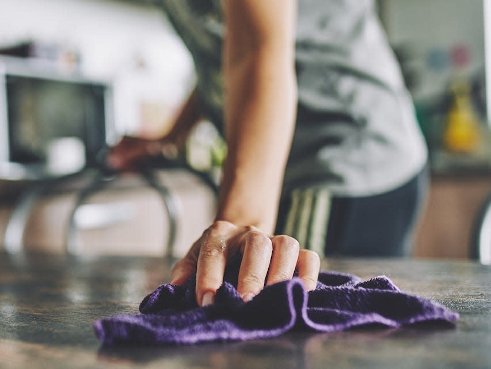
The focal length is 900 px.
Question: How far does the camera sit from the dark pants (inches)?
Answer: 50.1 in

Question: Measure how much further back the spot at (328, 6) is relative to the folded purple rag seen at (269, 312). Report lengths in inches.
Answer: 24.1 in

Question: Camera-wise, the spot at (307, 131) or the spot at (267, 95), which is closer?
Answer: the spot at (267, 95)

Question: Give me the depth of the spot at (320, 297). Report lengths in inches.
Answer: 27.1 in

Question: What is the Euclidean distance between the folded purple rag seen at (269, 312) and the dark pants seen at (372, 221) (inches)?
Answer: 25.4 in

